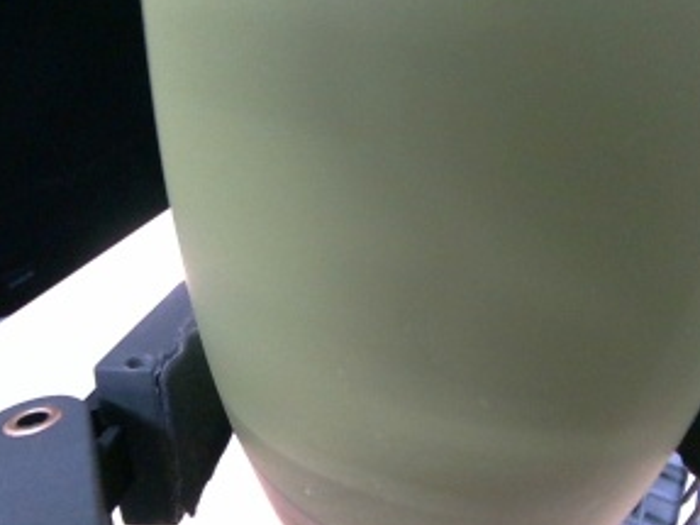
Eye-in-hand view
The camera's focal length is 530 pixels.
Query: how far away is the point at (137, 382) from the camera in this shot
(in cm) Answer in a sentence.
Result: Along the camera's viewing axis, the point at (137, 382) is 7.0 cm out.
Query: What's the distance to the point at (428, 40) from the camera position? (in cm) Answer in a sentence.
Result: The estimated depth of the point at (428, 40) from the camera is 3.7 cm.
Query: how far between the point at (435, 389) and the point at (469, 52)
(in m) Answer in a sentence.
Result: The actual distance between the point at (435, 389) and the point at (469, 52) is close to 0.032 m.
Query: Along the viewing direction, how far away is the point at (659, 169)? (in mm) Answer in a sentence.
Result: From the lens, the point at (659, 169) is about 40 mm away.
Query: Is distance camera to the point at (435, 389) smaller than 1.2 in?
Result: No
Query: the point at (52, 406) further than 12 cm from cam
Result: No
